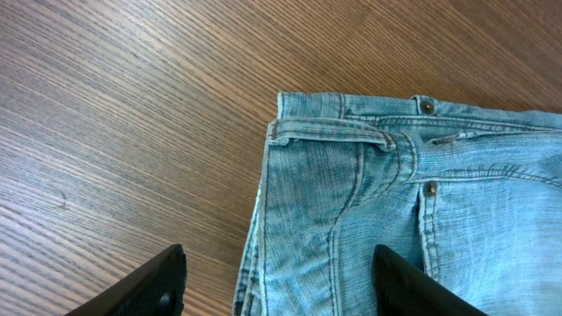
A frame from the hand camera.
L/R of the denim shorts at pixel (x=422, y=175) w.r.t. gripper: Right
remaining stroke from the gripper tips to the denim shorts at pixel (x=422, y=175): 9.5 centimetres
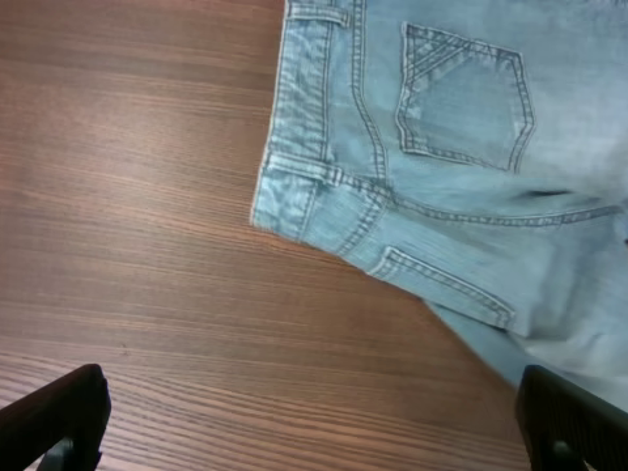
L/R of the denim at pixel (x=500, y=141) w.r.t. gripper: Right
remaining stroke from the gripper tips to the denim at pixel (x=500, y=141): 29.1 centimetres
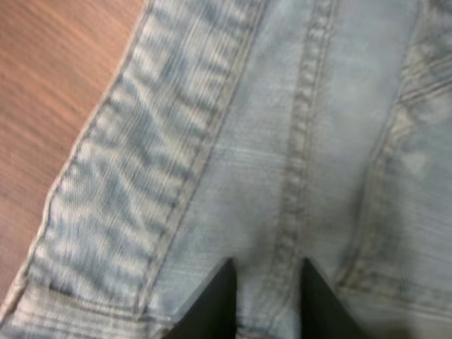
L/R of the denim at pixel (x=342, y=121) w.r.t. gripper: Right
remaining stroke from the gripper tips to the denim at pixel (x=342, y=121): 5.6 centimetres
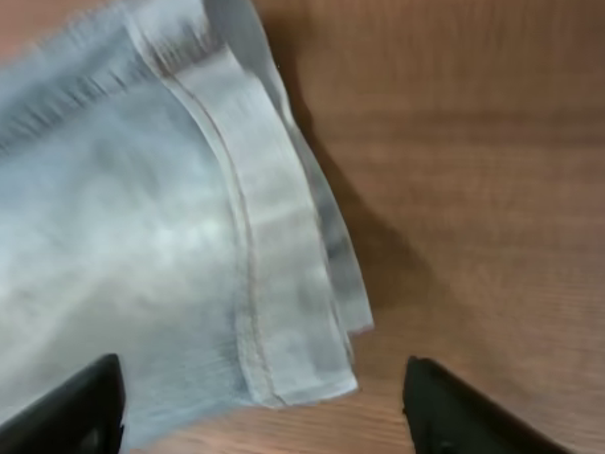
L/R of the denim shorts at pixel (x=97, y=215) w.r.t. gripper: Left
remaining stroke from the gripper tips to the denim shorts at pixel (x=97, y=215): 12.7 centimetres
